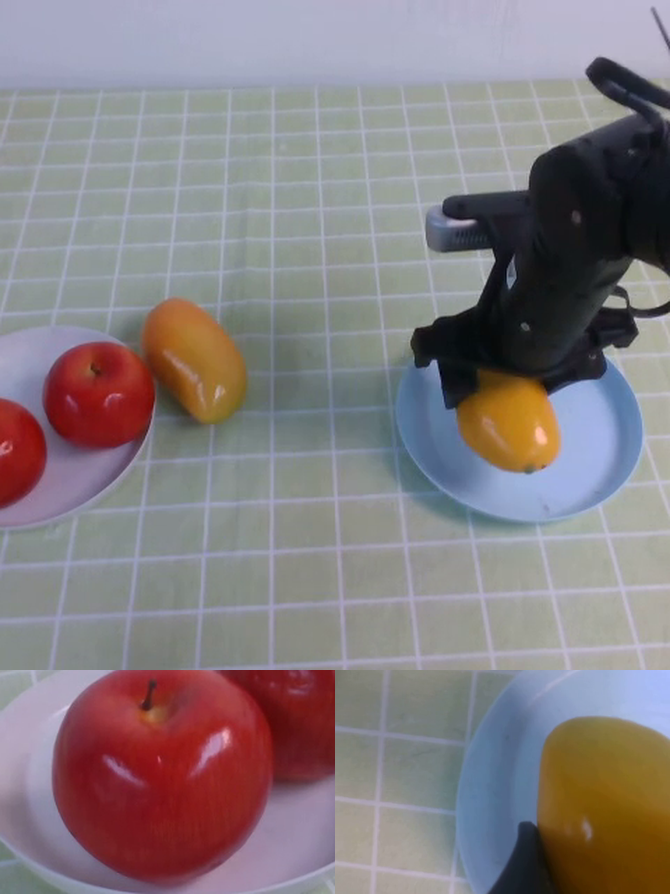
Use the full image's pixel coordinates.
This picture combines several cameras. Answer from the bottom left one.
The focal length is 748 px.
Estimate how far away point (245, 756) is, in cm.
25.3
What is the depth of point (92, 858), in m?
0.310
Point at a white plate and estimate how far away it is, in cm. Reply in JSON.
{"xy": [16, 770], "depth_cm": 35.6}
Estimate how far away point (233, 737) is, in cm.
25.1
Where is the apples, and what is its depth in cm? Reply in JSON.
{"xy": [162, 770], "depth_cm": 24.3}
